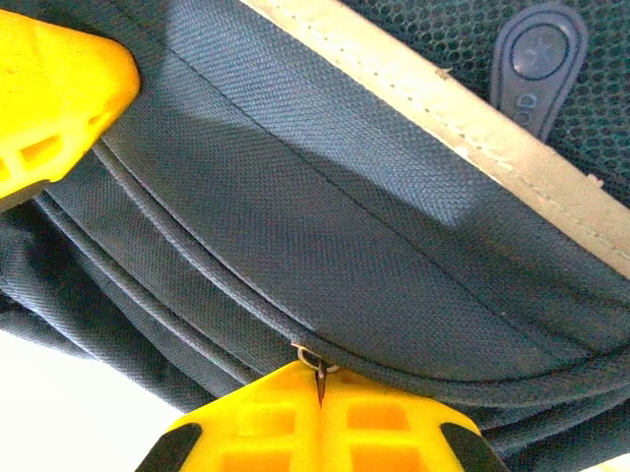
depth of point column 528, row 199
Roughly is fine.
3 in, roughly.
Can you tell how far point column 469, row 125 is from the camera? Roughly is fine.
Roughly 3 in from the viewpoint.
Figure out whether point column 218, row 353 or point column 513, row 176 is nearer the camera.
Point column 513, row 176 is nearer the lens.
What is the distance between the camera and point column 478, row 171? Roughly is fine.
3 in from the camera.
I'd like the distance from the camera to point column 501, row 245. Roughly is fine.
3 in or so.
